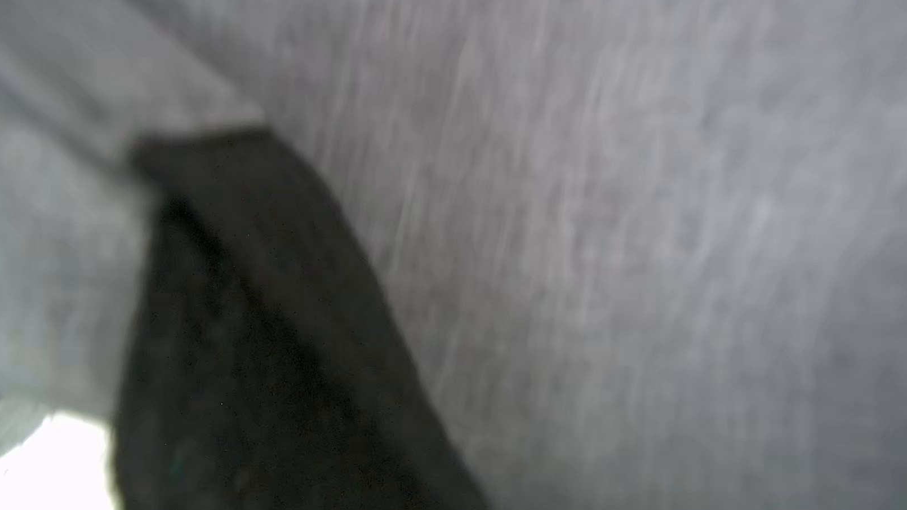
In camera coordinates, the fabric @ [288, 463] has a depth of 6.6 cm.
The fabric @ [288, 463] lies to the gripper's left.
